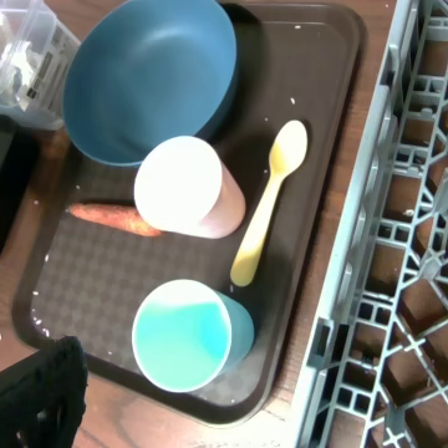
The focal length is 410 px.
### If the camera had to face away from the carrot at (x=120, y=217), which way would it rotate, left or right?
right

### Starting at the middle of the photo, does the path to the carrot at (x=120, y=217) head towards or away from the left border?
towards

